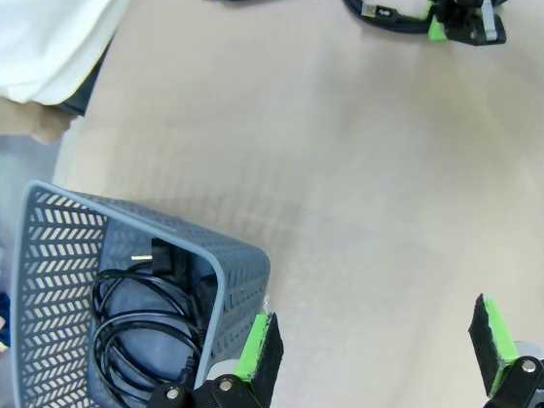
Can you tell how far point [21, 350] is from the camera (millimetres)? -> Approximately 284 mm.
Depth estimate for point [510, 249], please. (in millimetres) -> The camera is 268 mm from point [510, 249].
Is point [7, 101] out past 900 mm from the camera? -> no
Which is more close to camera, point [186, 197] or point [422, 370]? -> Point [422, 370] is in front.
